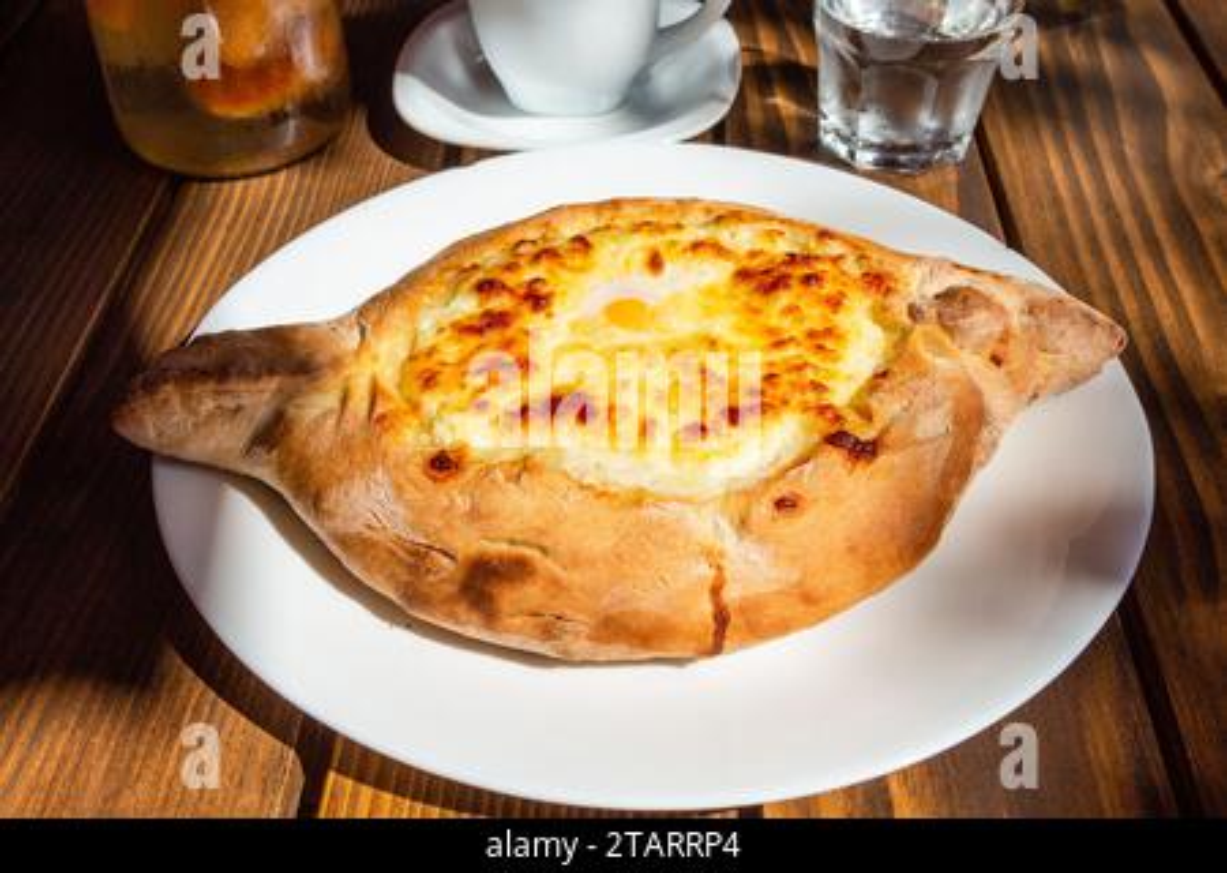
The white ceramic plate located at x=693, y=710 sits 21.8in from the camera.
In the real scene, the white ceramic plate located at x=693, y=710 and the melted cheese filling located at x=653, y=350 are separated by 4.6in, point to point.
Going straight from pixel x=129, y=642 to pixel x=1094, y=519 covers 11.8in.
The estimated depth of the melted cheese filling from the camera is 24.0in.
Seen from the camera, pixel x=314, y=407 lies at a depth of 24.2in.
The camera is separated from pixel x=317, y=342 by 24.9in.
